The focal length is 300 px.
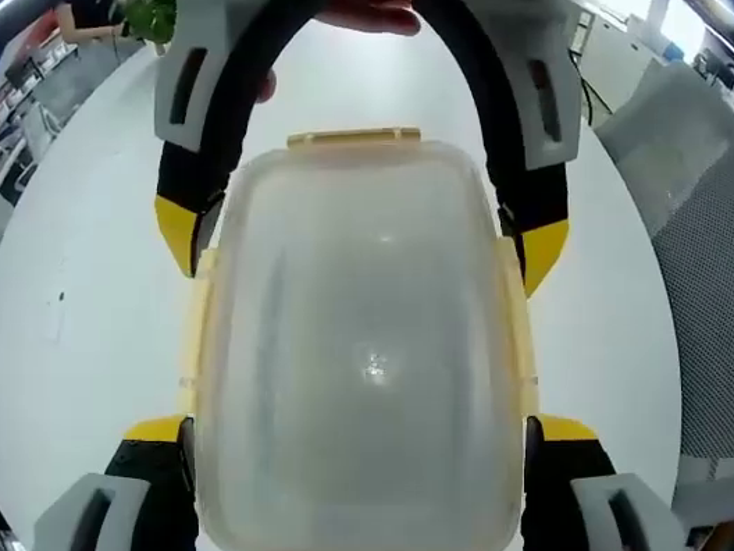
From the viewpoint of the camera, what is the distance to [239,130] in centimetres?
8.8

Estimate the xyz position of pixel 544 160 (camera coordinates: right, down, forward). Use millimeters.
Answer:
(55, -36, 75)

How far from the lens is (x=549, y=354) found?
0.145m

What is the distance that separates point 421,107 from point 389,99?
3.2 centimetres

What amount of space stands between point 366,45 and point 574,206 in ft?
1.090

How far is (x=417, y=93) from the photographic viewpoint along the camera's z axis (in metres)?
0.250

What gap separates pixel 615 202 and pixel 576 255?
0.094 metres

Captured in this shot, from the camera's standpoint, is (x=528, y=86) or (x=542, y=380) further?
(x=542, y=380)

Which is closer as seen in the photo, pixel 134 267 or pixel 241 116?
pixel 241 116

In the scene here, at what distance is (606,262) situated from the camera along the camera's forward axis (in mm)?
166

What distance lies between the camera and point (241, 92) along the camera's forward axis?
0.076m

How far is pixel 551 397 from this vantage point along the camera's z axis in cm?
13.4

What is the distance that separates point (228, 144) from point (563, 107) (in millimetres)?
110

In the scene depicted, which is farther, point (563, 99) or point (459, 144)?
point (459, 144)

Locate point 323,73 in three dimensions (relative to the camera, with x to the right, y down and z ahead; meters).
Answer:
(-0.052, -0.233, 0.279)

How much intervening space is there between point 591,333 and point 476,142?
172 millimetres

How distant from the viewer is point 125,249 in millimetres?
198

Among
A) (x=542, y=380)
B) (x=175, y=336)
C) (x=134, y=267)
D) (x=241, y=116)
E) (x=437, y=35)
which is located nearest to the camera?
(x=241, y=116)

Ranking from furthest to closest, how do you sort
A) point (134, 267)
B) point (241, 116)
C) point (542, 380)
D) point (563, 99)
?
1. point (134, 267)
2. point (542, 380)
3. point (241, 116)
4. point (563, 99)

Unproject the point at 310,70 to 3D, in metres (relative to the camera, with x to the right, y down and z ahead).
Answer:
(-0.068, -0.245, 0.286)

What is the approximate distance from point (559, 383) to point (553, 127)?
140mm

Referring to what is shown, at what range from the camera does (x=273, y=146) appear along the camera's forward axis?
22.6 centimetres

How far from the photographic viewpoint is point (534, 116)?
0.067 m
